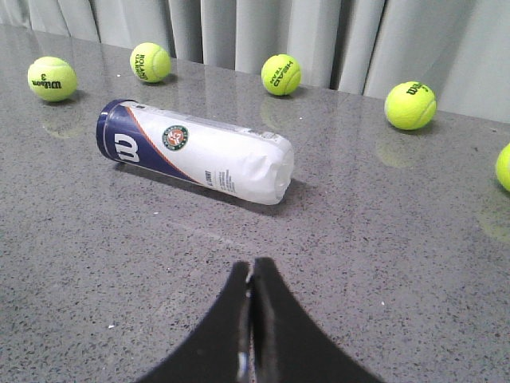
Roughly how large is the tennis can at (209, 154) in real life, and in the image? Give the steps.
True size ≈ 22.6 cm
Edges: (96, 128), (292, 174)
Apparent size = sqrt((292 - 96)^2 + (174 - 128)^2) = 201 px
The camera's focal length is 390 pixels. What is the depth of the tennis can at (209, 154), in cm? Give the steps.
Depth = focal length * true size / apparent size = 390 * 22.6 / 201 = 43.9 cm
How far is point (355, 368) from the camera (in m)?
0.062
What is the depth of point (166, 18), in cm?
81.7
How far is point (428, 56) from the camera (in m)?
0.628
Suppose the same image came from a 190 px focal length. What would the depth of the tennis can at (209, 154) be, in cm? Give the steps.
Depth = focal length * true size / apparent size = 190 * 22.6 / 201 = 21.4 cm
